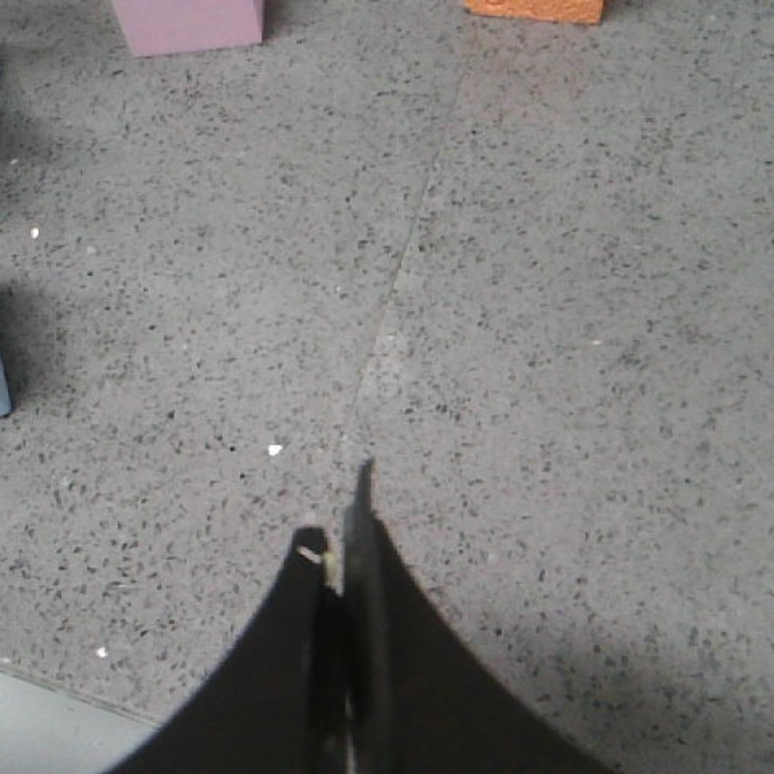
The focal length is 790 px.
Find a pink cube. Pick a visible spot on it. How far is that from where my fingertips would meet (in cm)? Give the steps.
Where the fingertips would meet: pixel (347, 586), depth ≈ 11.7 cm
Pink cube: pixel (173, 36), depth ≈ 35.5 cm
Ahead = object depth − fingertip depth = 35.5 − 11.7 = 23.8 cm
Right of the fingertips ≈ -7.1 cm
Down from the fingertips ≈ -17.9 cm
Distance = √(ahead² + right² + down²) = √(23.8² + (-7.1)² + (-17.9)²) = 30.6 cm
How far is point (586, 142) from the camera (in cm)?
30.9
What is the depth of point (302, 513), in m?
0.249
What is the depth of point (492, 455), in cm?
25.1
